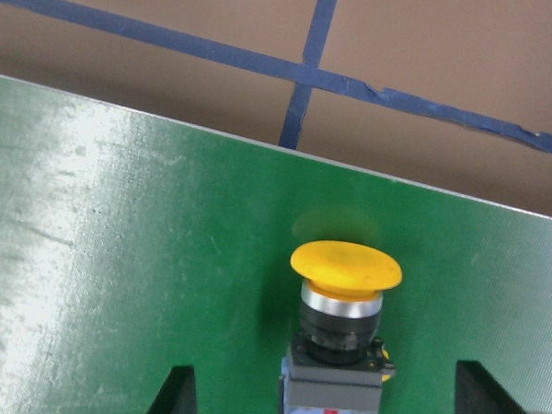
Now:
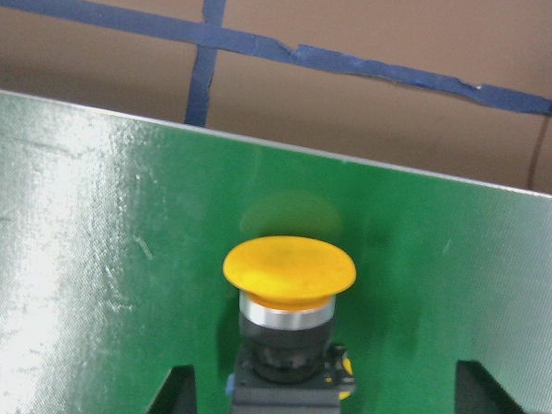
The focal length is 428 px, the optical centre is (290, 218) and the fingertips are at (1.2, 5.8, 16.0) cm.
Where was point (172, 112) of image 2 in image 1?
[267, 138]
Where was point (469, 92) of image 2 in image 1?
[529, 138]
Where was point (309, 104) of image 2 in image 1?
[388, 139]
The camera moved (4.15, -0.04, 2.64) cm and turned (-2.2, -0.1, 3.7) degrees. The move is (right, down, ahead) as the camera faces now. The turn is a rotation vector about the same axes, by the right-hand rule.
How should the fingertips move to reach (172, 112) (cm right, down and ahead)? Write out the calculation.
Match in image 1: (267, 138)
Lens distortion: small
Corrected for the turn = (267, 138) rotated by (2.2, 0.1, -3.7) degrees = (262, 123)
Shift in x = 262 - 172 = 90 px
Pixels from centre = 262 - 290 = -28 px
Depth = (focal length · move right - pixels from centre · move ahead) / shift = (428 · 4.15 - (-28) · 2.64) / 90 = (1776.2 - (-73.92)) / 90 = 1850.12 / 90 = 20.6 cm
Right of the camera = (x - centre x) · depth / focal length = (172 - 290) · 20.6 / 428 = -5.7 cm
Down from the camera = (y - centre y) · depth / focal length = (112 - 218) · 20.6 / 428 = -5.1 cm
From the fingertips = (right, down, depth) - fingertips = (-5.7, -5.1, 20.6) - (1.2, 5.8, 16.0) = (-6.9, -10.9, 4.6) cm
Between the fingers? no
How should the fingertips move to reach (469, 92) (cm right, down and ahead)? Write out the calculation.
Match in image 1: (529, 138)
Lens distortion: small
Corrected for the turn = (529, 138) rotated by (2.2, 0.1, -3.7) degrees = (526, 105)
Shift in x = 526 - 469 = 57 px
Pixels from centre = 526 - 290 = 236 px
Depth = (focal length · move right - pixels from centre · move ahead) / shift = (428 · 4.15 - 236 · 2.64) / 57 = (1776.2 - 623.04) / 57 = 1153.16 / 57 = 20.2 cm
Right of the camera = (x - centre x) · depth / focal length = (469 - 290) · 20.2 / 428 = 8.4 cm
Down from the camera = (y - centre y) · depth / focal length = (92 - 218) · 20.2 / 428 = -5.9 cm
From the fingertips = (right, down, depth) - fingertips = (8.4, -5.9, 20.2) - (1.2, 5.8, 16.0) = (7.2, -11.7, 4.2) cm
Between the fingers? no
